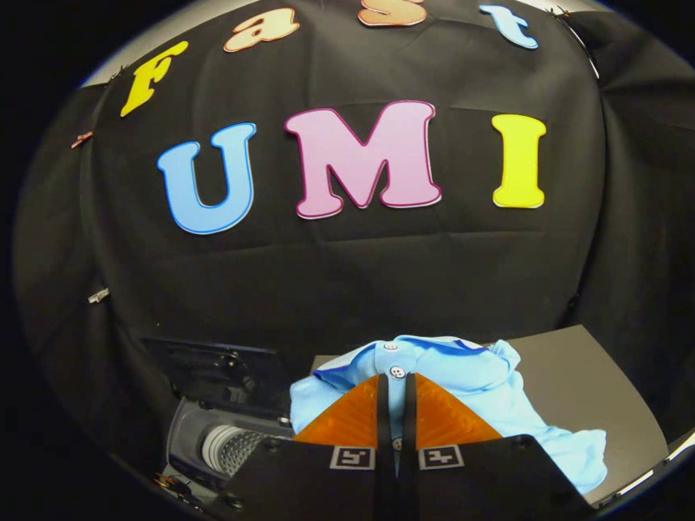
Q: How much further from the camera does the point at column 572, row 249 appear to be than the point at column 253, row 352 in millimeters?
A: 234
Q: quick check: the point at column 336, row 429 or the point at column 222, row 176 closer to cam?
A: point at column 336, row 429
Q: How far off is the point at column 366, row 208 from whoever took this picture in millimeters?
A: 638
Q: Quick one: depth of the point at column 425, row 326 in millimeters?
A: 760
